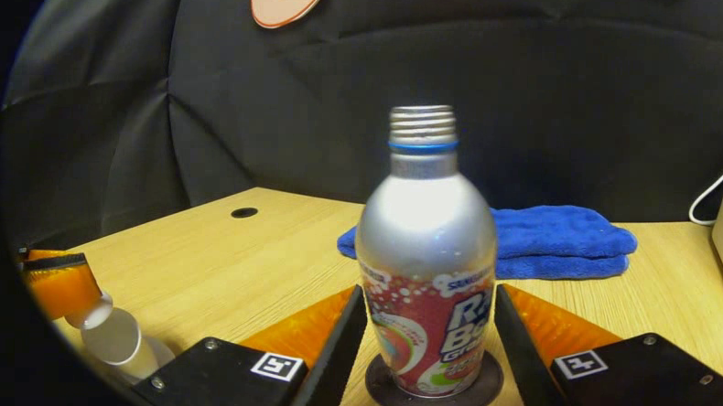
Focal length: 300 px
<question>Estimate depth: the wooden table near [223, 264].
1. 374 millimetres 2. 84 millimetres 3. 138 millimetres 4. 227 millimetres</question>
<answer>1. 374 millimetres</answer>
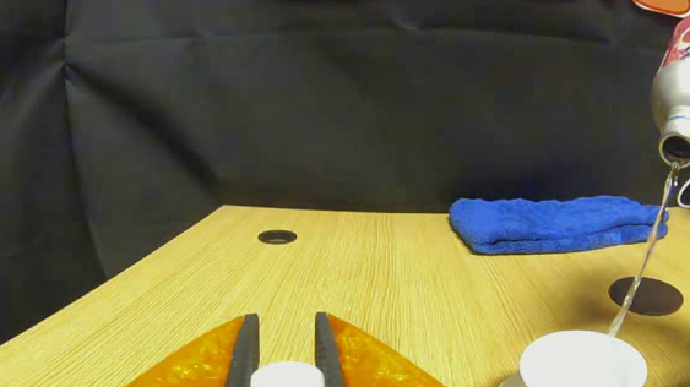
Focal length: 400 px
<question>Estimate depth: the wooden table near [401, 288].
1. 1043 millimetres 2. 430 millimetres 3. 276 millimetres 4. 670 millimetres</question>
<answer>2. 430 millimetres</answer>
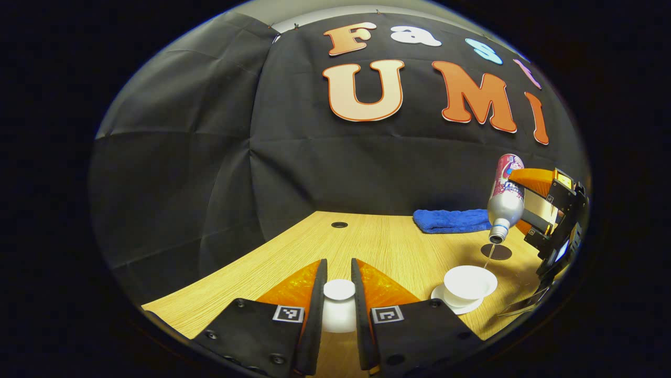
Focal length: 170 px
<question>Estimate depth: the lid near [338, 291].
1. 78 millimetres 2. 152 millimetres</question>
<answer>1. 78 millimetres</answer>
